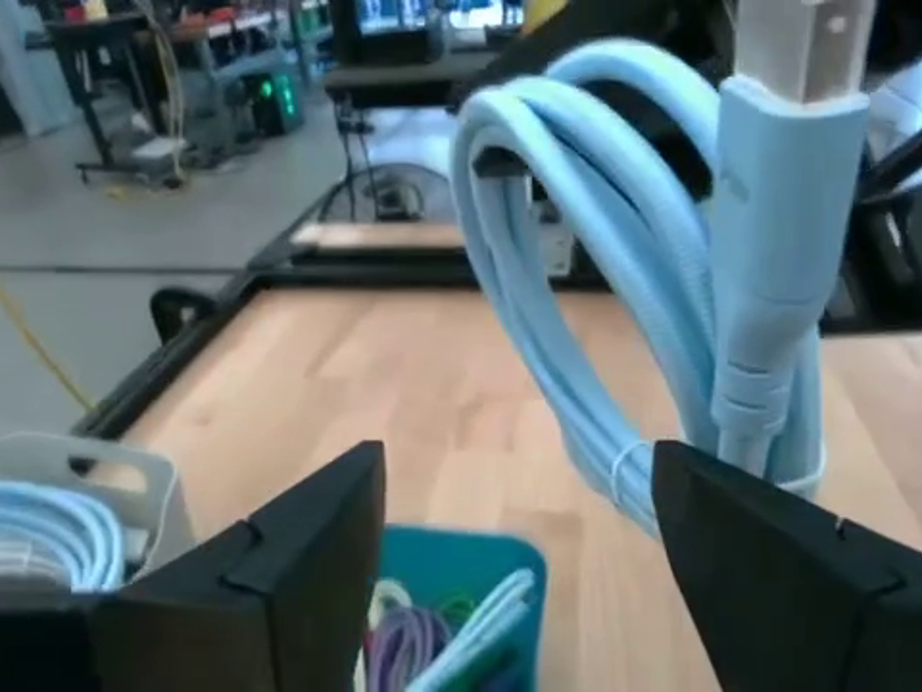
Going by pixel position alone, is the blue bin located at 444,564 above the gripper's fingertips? no
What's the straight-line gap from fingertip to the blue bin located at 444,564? 20.1 cm
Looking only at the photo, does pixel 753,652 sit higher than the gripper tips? no
